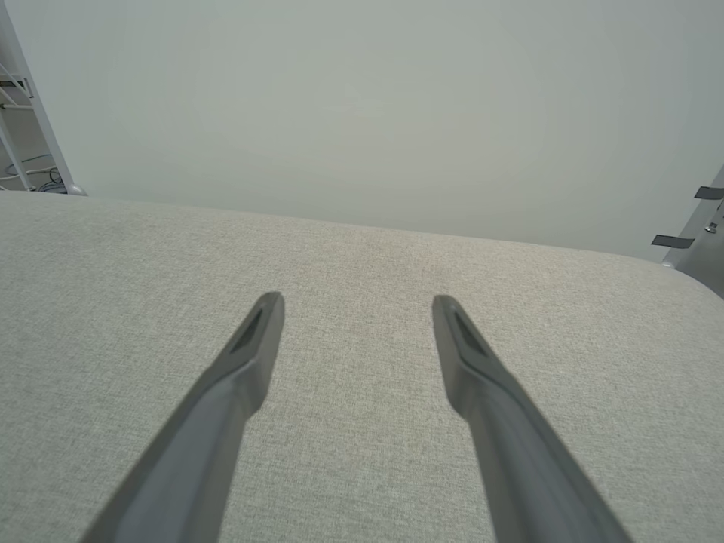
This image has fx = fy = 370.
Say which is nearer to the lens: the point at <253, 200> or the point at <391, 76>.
The point at <391, 76> is closest.
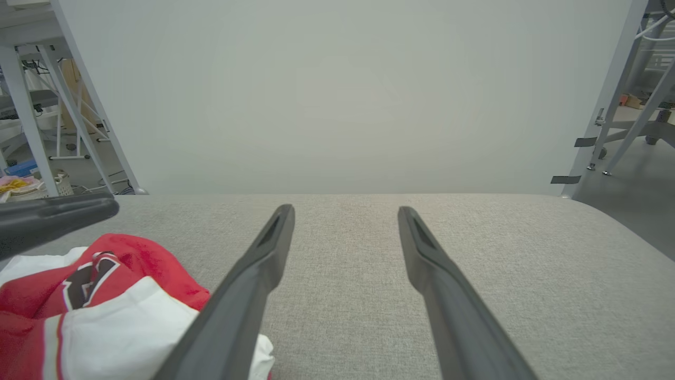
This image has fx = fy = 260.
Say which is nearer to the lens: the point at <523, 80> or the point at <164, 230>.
The point at <164, 230> is closest.
